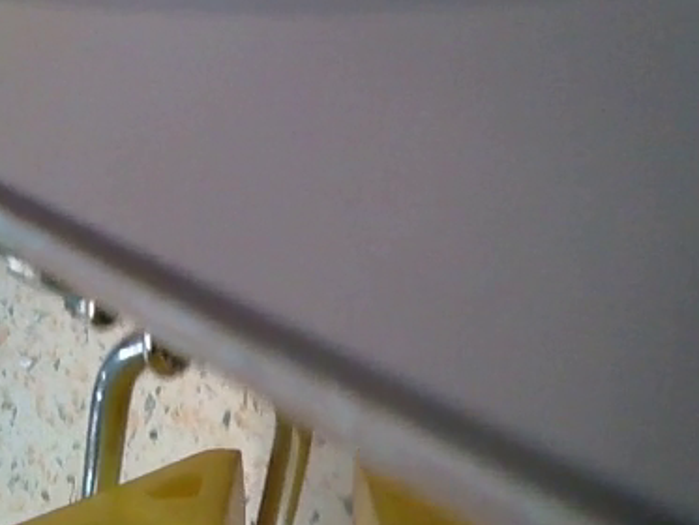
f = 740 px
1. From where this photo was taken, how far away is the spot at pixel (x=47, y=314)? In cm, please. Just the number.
17.4
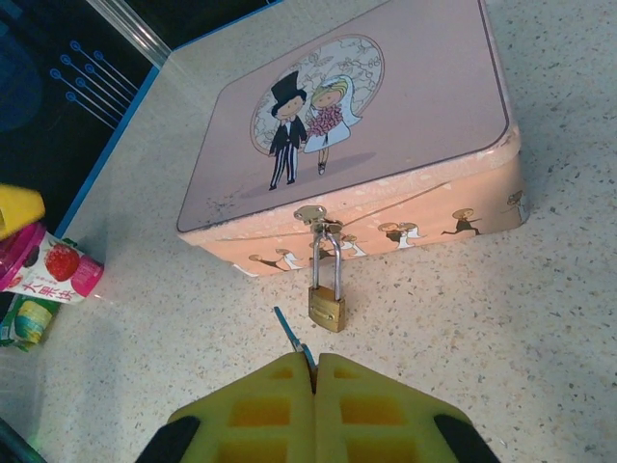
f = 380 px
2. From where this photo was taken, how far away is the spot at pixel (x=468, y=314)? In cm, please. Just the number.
23.5
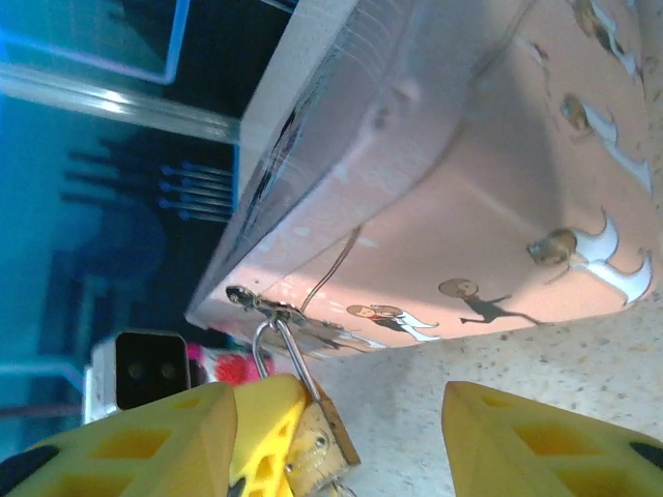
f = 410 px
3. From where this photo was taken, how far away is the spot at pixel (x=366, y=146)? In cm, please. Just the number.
8.3
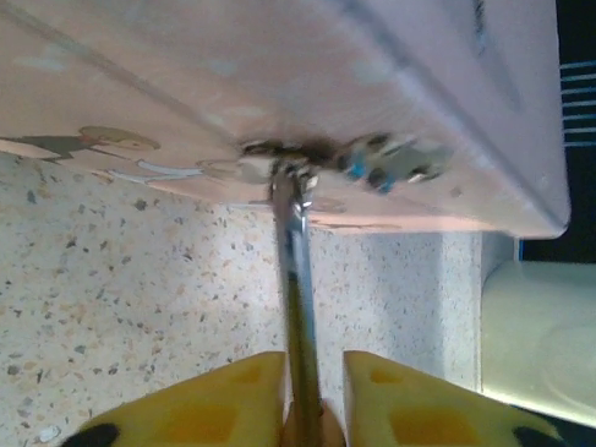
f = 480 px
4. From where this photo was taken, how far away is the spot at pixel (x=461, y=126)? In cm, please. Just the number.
7.2
